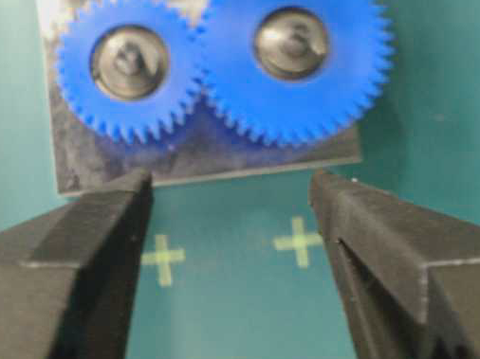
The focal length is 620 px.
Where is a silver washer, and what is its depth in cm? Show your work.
Pixel: (290, 41)
Opposite edges: (260, 63), (320, 23)
Apparent span = sqrt((320 - 260)^2 + (63 - 23)^2) = 72 px
True span: about 3.2 cm
Distance from the camera = focal length * true span / apparent span = 620 * 3.2 / 72 = 27.6 cm
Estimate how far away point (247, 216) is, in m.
0.330
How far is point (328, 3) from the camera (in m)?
0.274
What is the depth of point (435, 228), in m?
0.108
